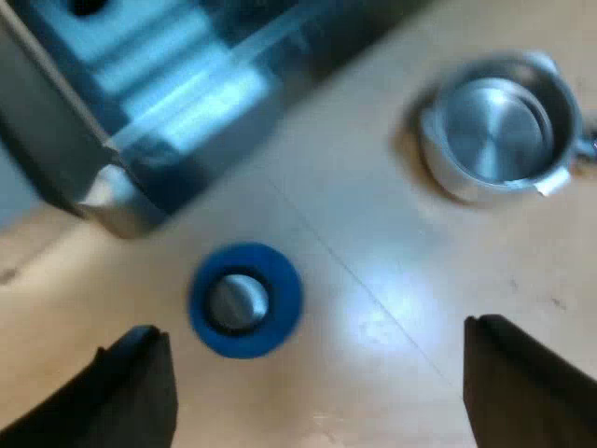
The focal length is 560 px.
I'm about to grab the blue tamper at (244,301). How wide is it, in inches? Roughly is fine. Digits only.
2
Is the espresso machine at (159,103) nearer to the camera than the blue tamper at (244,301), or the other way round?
espresso machine
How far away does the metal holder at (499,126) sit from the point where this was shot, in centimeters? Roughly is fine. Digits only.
25
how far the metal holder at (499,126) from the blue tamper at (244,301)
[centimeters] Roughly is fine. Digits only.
14
